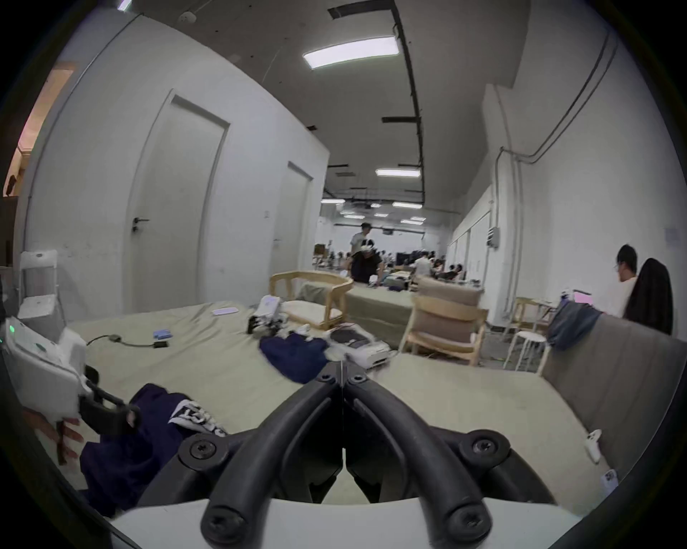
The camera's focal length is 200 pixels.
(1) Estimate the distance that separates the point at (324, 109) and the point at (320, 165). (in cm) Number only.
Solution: 298.4
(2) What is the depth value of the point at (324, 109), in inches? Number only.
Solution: 187.1
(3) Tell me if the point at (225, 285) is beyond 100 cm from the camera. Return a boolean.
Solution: True
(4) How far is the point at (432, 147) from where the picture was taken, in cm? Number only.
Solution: 576.4
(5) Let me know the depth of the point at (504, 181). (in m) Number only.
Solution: 2.681
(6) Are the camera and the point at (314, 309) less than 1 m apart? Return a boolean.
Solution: False
